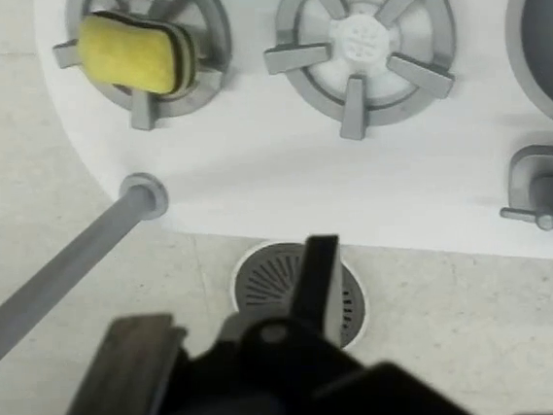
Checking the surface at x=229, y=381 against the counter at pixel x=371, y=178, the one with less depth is the surface at x=229, y=381.
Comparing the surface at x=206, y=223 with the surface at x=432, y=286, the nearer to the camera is the surface at x=206, y=223.
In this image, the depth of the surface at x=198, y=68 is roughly 576 millimetres.
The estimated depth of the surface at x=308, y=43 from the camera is 551 millimetres.
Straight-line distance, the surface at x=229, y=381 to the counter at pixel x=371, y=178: 484 millimetres.
